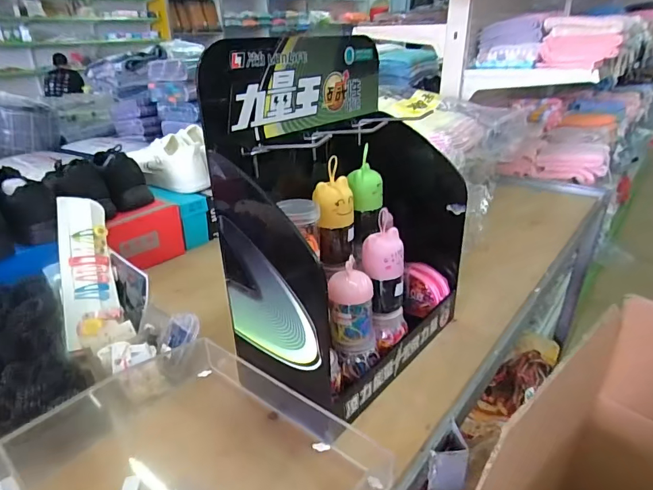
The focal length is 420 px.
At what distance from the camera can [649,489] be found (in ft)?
2.03

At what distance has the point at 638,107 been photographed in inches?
92.41

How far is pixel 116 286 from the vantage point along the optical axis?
2.173 feet

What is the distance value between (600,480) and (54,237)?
0.94m

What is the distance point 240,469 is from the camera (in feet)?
1.45

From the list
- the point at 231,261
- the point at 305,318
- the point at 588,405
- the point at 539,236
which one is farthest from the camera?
the point at 539,236

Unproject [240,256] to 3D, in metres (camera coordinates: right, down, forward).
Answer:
(-0.091, 0.012, 0.439)

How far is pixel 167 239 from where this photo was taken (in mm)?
845

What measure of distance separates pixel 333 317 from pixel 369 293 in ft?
0.17

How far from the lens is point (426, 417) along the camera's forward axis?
1.596 feet

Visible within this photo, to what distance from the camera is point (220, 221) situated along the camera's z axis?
1.430 feet

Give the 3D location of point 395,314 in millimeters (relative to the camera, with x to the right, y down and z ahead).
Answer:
(90, 92, 560)

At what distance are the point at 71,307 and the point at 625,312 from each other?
743 millimetres

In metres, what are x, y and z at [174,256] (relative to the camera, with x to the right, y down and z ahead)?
(-0.319, 0.024, 0.861)

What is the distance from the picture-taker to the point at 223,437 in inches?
18.76

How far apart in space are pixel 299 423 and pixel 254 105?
1.172 feet

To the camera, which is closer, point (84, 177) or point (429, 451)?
point (429, 451)

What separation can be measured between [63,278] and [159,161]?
0.40 meters

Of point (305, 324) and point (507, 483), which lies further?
point (507, 483)

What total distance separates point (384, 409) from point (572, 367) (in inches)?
12.67

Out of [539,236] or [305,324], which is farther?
[539,236]

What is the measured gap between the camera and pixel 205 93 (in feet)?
1.30

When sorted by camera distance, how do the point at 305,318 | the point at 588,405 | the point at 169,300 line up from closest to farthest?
1. the point at 305,318
2. the point at 588,405
3. the point at 169,300
